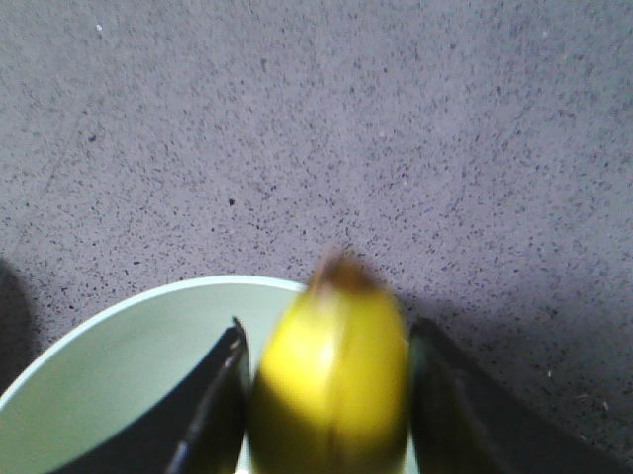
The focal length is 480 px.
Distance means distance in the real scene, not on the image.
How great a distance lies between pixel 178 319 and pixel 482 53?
26.2cm

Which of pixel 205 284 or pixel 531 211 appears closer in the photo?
pixel 205 284

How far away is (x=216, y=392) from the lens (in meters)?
0.090

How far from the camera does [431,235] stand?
0.279 metres

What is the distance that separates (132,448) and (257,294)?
0.116 meters

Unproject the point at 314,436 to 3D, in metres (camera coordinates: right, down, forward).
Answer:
(-0.001, 0.044, 0.101)

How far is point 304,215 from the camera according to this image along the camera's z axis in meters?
0.299

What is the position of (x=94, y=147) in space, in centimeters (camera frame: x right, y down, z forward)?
(-16.5, -5.8, 35.5)

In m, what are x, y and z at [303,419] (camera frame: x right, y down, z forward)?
(-0.004, 0.041, 0.102)

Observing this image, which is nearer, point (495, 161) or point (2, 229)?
point (495, 161)

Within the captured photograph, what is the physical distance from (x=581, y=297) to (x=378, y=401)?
0.624 feet

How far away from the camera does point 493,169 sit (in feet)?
0.953

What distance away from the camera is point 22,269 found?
31.8cm

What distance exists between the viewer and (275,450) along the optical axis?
107 millimetres

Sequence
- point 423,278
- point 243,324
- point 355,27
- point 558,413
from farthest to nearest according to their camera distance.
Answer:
point 355,27, point 423,278, point 558,413, point 243,324

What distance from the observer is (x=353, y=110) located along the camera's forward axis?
0.328m

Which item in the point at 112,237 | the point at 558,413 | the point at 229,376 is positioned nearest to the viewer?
the point at 229,376

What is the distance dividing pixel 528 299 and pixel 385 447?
0.582 ft

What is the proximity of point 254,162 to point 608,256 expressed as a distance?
0.705ft

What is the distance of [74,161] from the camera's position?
353mm

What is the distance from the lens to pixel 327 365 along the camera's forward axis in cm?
10.3

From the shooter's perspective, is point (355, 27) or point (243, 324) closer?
point (243, 324)

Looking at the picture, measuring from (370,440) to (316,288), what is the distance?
0.114 ft
